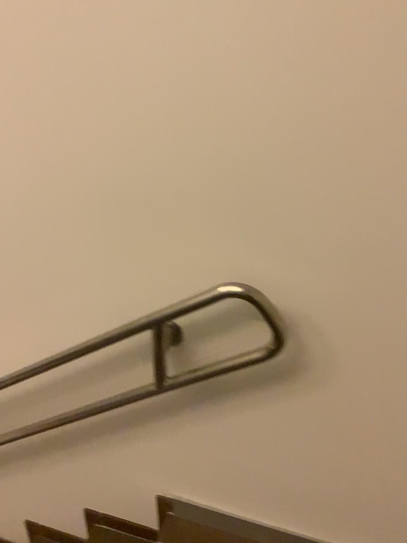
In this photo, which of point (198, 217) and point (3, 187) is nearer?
point (198, 217)

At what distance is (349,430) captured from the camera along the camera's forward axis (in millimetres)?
1316

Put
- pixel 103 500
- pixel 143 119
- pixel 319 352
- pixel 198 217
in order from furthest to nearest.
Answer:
pixel 103 500, pixel 319 352, pixel 198 217, pixel 143 119

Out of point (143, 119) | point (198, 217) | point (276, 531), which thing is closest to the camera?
point (143, 119)

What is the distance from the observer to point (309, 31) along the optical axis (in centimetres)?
90

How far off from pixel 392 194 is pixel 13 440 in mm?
1477

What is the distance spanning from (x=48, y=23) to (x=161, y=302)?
665mm

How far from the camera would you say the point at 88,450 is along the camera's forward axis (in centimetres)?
172

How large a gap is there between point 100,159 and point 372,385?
789 mm

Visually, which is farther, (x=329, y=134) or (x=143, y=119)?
(x=143, y=119)

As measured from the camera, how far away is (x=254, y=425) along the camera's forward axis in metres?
1.41

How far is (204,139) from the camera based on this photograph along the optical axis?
106cm

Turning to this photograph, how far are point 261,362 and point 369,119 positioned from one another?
0.62 m

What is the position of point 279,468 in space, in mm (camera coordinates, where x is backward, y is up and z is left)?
(-1464, -525, -202)

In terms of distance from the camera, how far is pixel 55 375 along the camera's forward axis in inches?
62.5

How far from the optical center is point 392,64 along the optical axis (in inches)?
34.9

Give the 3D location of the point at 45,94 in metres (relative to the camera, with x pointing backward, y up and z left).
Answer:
(-1.12, 0.38, 0.34)

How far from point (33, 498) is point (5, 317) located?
0.81 metres

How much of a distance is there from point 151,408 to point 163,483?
1.01 ft

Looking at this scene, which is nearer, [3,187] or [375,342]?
[375,342]

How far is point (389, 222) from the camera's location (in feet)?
3.36

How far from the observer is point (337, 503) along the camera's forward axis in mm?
1454

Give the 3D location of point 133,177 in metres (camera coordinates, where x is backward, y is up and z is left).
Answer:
(-1.16, 0.21, 0.15)
